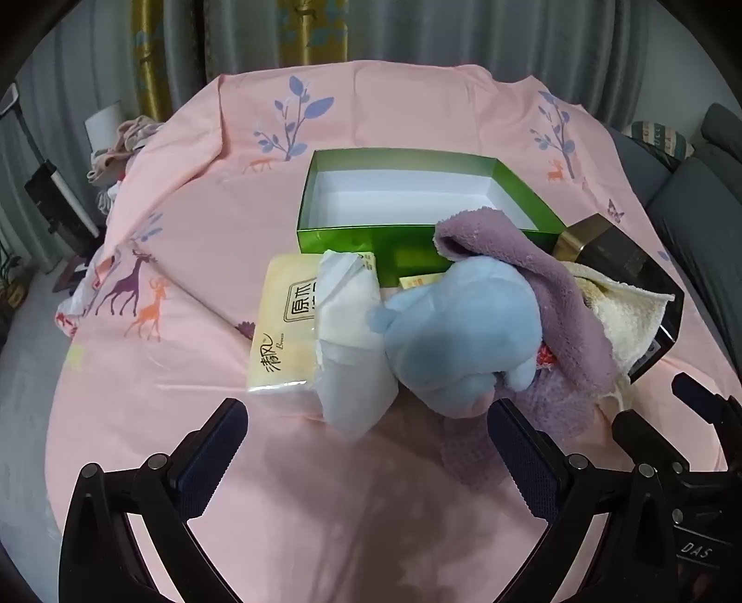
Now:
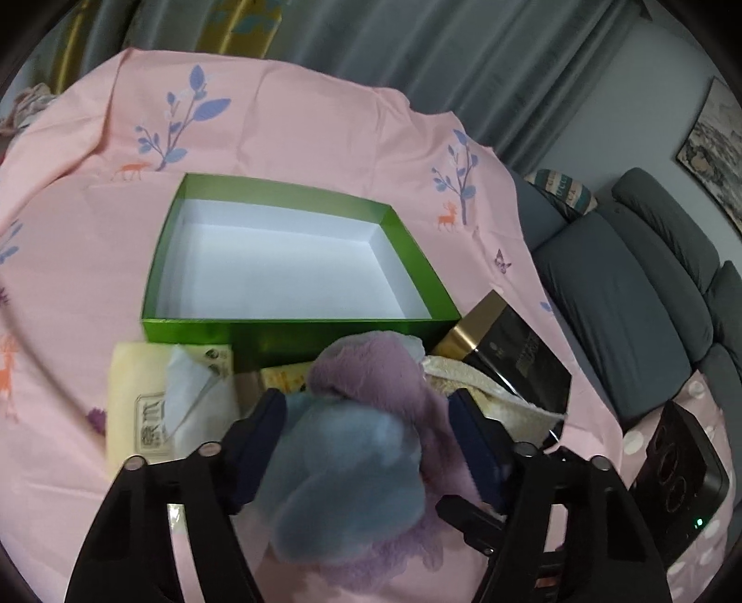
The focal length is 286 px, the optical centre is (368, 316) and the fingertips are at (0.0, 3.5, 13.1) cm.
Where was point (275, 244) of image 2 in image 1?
[403, 201]
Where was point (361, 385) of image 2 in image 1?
[477, 232]
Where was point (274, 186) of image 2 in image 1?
[393, 151]
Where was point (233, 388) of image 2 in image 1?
[377, 281]
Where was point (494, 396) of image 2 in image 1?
[607, 288]
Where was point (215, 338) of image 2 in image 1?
[360, 246]
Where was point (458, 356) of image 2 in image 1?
[571, 259]
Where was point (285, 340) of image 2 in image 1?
[418, 258]
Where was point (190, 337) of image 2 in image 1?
[338, 246]
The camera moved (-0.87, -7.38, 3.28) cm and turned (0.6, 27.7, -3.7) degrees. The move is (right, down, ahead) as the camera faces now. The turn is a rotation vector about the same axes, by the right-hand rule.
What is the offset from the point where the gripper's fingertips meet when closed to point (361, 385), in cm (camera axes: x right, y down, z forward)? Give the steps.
In image 1: (477, 232)
Lens distortion: small
Without the rotation = (477, 232) rotated by (-0.6, -27.7, 3.7) degrees = (338, 243)
Disparity in y = 243 - 385 = -142 px
Pixels from centre = 243 - 316 = -73 px
Depth = (focal length * move down - pixels from centre * move ahead) / disparity = (286 * (-7.38) - (-73) * 3.28) / (-142) = (-2110.68 - (-239.44)) / (-142) = -1871.24 / (-142) = 13.2 cm
Right of the camera = (x - centre x) * depth / focal length = (361 - 368) * 13.2 / 286 = -0.3 cm
Down from the camera = (y - centre y) * depth / focal length = (385 - 316) * 13.2 / 286 = 3.2 cm
Offset = (right, down, depth) - fingertips = (-0.3, 3.2, 13.2) - (0.0, 3.5, 13.1) = (-0.3, -0.3, 0.1) cm
Is that point where the fingertips would close? yes
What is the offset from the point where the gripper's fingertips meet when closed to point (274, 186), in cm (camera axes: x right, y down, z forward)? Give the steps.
In image 1: (393, 151)
Lens distortion: too large to triangulate
Depth: about 29.2 cm
Right of the camera: about -10.9 cm
Down from the camera: about -15.0 cm
Offset = (right, down, depth) - fingertips = (-10.9, -15.0, 29.2) - (0.0, 3.5, 13.1) = (-10.9, -18.5, 16.1) cm
Is that point where the fingertips would close? no
